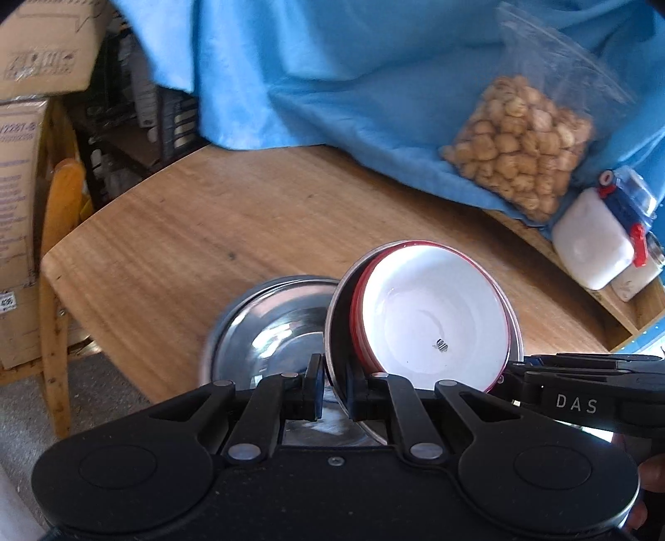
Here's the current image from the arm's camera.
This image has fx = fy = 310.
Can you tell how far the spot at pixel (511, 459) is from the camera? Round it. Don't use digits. five centimetres
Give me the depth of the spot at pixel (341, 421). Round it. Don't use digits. twenty centimetres
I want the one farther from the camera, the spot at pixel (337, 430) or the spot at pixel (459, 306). the spot at pixel (337, 430)
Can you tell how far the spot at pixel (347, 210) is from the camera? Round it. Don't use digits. thirty-five centimetres
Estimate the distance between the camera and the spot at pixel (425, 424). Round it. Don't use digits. seven centimetres
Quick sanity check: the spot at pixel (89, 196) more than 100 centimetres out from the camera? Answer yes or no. no
